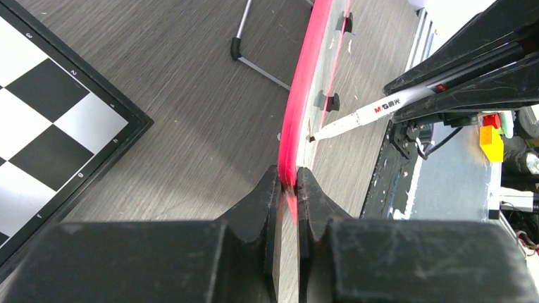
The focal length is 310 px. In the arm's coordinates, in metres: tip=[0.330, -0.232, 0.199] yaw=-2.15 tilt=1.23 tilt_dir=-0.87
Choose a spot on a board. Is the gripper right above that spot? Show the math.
Board: pixel (70, 123)
Where the gripper would land: (165, 191)
Offset right in the picture ≈ -0.083 m
Offset up in the picture ≈ 0.045 m
Picture right, in the arm's axes = (cos(yaw), sin(yaw)) = (cos(-2.15), sin(-2.15)) = (-0.547, -0.837)
Picture up, in the arm's axes = (-sin(yaw), cos(yaw)) = (0.837, -0.547)
Move = offset right × picture right + offset up × picture up = -0.083 × (-0.547, -0.837) + 0.045 × (0.837, -0.547) = (0.083, 0.045) m
Target = tip + move = (0.330, -0.232) + (0.083, 0.045) = (0.413, -0.187) m
Distance to move = √(0.083² + 0.045²) = 0.094 m
Lined up (within 0.02 m)? 0.094 ≥ 0.02, so no
